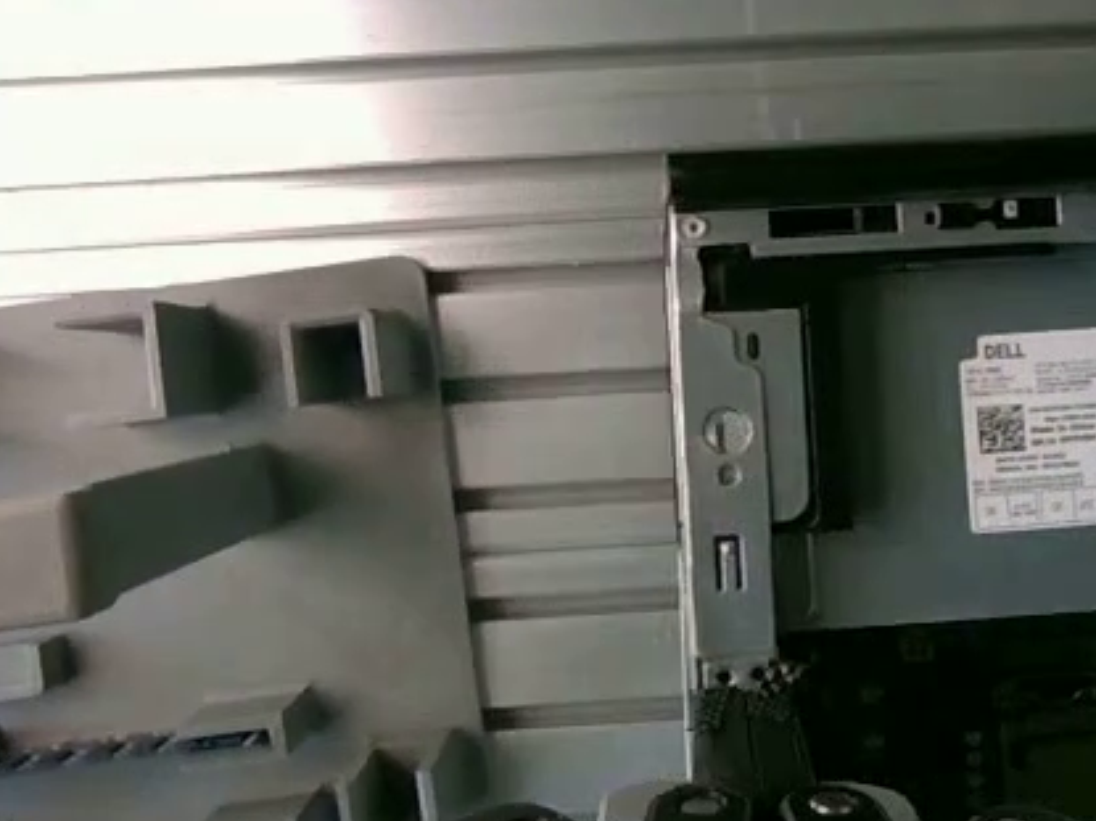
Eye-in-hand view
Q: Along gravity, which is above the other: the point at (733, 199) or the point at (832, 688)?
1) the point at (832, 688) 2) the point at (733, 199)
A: 2
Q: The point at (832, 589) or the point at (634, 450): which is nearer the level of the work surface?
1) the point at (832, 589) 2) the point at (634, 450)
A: 2
